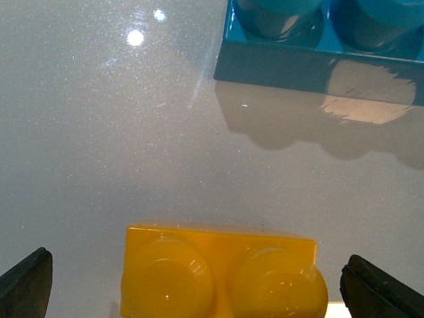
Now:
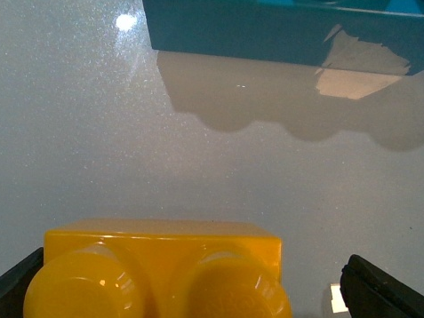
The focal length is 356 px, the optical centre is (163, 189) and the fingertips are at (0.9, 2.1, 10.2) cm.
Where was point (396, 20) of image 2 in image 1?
out of view
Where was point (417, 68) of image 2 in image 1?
out of view
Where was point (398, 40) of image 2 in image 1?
out of view
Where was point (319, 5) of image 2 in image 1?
[363, 54]
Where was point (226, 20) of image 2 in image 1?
[285, 61]
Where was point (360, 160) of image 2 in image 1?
[386, 176]
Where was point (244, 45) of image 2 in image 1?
[294, 79]
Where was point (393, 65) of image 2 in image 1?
[416, 98]
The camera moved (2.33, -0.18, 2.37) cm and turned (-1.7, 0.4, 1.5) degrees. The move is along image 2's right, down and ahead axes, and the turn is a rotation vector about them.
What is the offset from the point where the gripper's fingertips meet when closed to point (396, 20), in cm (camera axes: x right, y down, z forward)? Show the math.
In image 1: out of view, so can't triangulate
Depth by eye ≈ 9.2 cm
Right of the camera = (x - centre x) × depth / focal length = (396 - 163) × 9.2 / 356 = 6.0 cm
Down from the camera = (y - centre y) × depth / focal length = (20 - 189) × 9.2 / 356 = -4.4 cm
Offset = (right, down, depth) - fingertips = (6.0, -4.4, 9.2) - (0.9, 2.1, 10.2) = (5.1, -6.5, -1.0) cm
Would closing now pinch that exact spot? no
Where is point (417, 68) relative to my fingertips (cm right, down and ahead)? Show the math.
In image 1: out of view, so can't triangulate
Depth by eye ≈ 11.9 cm
Right of the camera = (x - centre x) × depth / focal length = (417 - 163) × 11.9 / 356 = 8.5 cm
Down from the camera = (y - centre y) × depth / focal length = (68 - 189) × 11.9 / 356 = -4.0 cm
Offset = (right, down, depth) - fingertips = (8.5, -4.0, 11.9) - (0.9, 2.1, 10.2) = (7.6, -6.1, 1.7) cm
Would closing now pinch that exact spot? no
